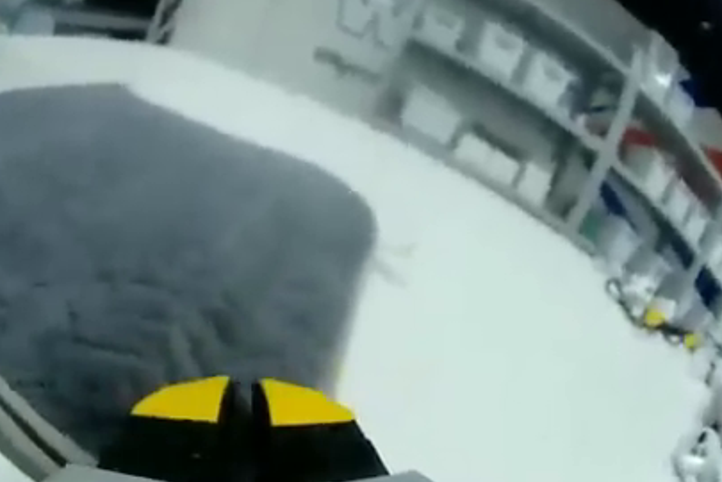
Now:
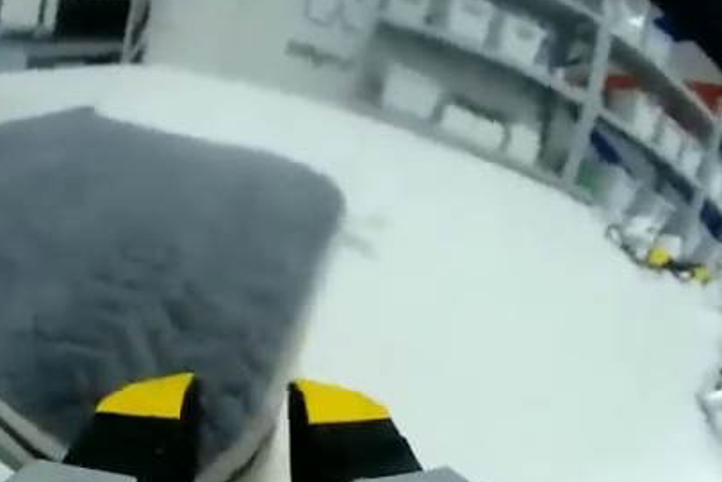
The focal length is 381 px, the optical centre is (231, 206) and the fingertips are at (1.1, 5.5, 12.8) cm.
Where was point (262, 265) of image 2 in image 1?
[296, 280]
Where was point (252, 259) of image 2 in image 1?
[287, 275]
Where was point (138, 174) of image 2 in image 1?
[167, 163]
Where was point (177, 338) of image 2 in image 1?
[221, 352]
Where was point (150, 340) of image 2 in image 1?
[193, 351]
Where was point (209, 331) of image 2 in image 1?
[251, 347]
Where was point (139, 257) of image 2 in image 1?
[175, 257]
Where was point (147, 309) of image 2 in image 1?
[186, 316]
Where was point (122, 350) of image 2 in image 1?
[164, 361]
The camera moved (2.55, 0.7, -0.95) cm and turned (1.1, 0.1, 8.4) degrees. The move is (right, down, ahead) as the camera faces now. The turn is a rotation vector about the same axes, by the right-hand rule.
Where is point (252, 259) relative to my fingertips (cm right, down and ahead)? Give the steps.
In image 1: (287, 275)
Lens distortion: small
With the camera's turn undone = (287, 275) rotated by (-1.1, -0.1, -8.4) degrees = (297, 274)
Shift in x = 297 − 252 = 45 px
Pixels from centre = 297 − 231 = 66 px
Depth = (focal length × move right − pixels from centre × move ahead) / shift = (381 × 2.55 − 66 × (-0.95)) / 45 = (971.55 − (-62.7)) / 45 = 1034.25 / 45 = 23.0 cm
Right of the camera = (x − centre x) × depth / focal length = (252 − 231) × 23.0 / 381 = 1.3 cm
Down from the camera = (y − centre y) × depth / focal length = (259 − 206) × 23.0 / 381 = 3.2 cm
Offset = (right, down, depth) − fingertips = (1.3, 3.2, 23.0) − (1.1, 5.5, 12.8) = (0.2, -2.3, 10.2) cm
If I closed now, would that point be between the fingertips? no
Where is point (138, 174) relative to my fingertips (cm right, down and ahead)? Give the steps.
In image 1: (167, 163)
Lens distortion: too large to triangulate
Depth ≈ 31.1 cm
Right of the camera ≈ -7.8 cm
Down from the camera ≈ -2.8 cm
Offset = (right, down, depth) − fingertips = (-7.8, -2.8, 31.1) − (1.1, 5.5, 12.8) = (-8.9, -8.3, 18.3) cm
If I closed now, would that point be between the fingertips? no
